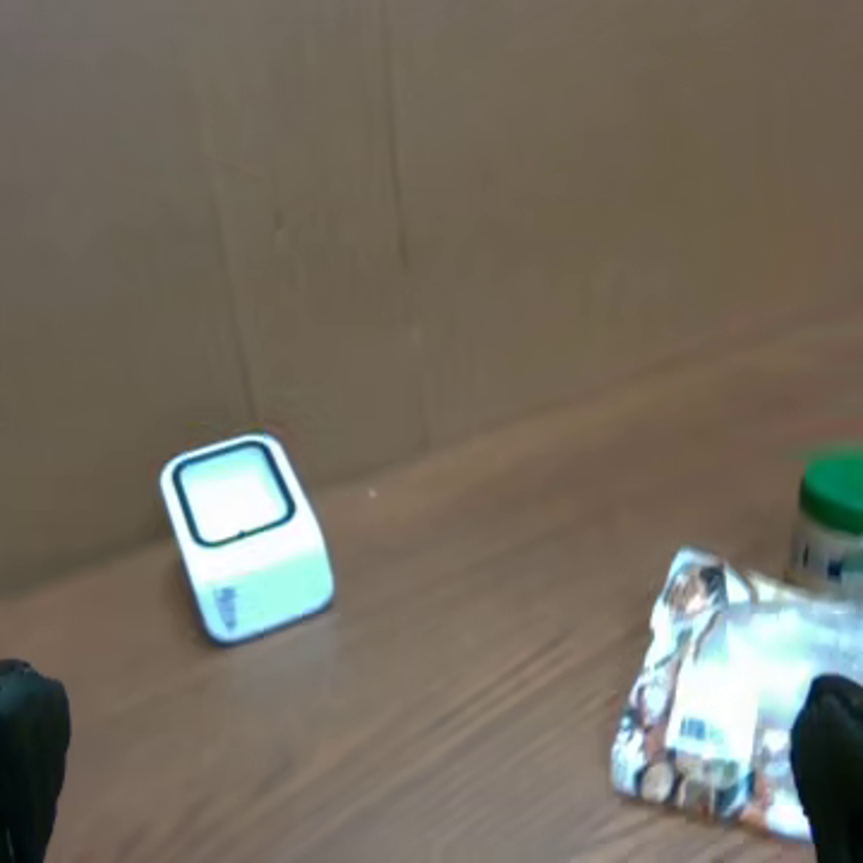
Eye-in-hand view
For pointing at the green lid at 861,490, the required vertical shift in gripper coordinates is down.
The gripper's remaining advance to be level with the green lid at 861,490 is 32.8 centimeters.
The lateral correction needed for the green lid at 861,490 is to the right.
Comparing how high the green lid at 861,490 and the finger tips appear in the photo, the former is higher.
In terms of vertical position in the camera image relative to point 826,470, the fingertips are further down.
